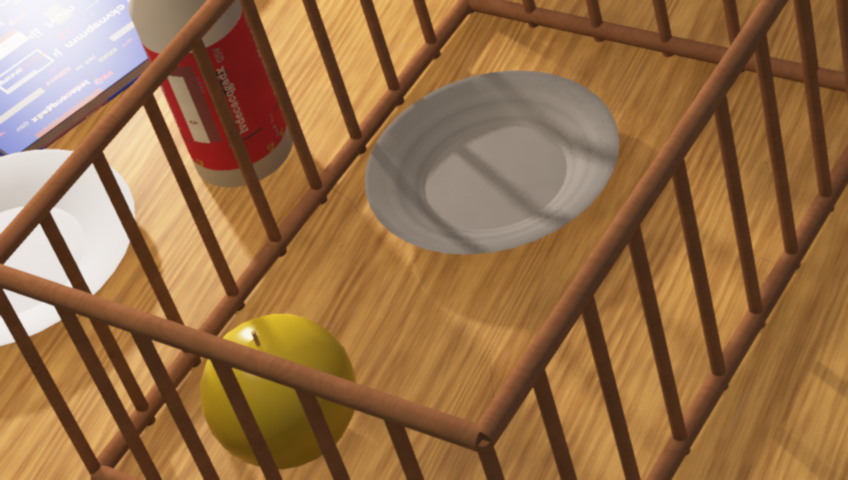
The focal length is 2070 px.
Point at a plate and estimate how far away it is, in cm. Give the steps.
Location: (491, 162)
Edges: (369, 203), (614, 121)
Span in the image = √((614 - 369)² + (203 - 121)²) = 258 px
Actual span ≈ 15.4 cm
Depth = focal length × actual span / span in the image = 2070 × 15.4 / 258 = 123.6 cm
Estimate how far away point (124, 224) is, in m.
1.114
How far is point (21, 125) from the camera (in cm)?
137.3
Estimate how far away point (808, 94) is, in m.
1.105
